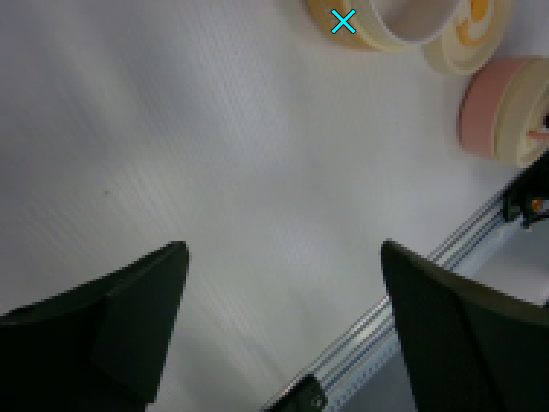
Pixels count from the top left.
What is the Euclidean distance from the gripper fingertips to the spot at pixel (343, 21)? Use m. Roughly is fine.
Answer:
0.16 m
